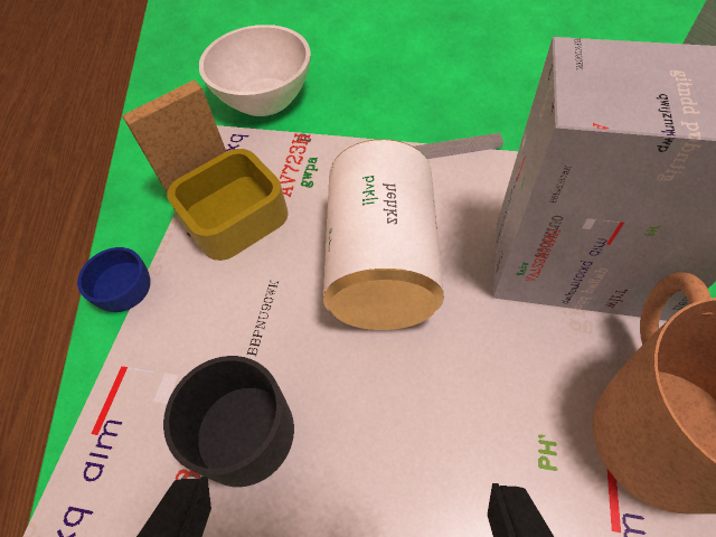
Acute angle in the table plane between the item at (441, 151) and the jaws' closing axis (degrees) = 10
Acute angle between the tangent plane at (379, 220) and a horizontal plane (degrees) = 1
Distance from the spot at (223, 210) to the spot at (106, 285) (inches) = 4
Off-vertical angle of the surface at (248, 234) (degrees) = 0
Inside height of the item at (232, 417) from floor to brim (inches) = 2
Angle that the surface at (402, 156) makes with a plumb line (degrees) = 66
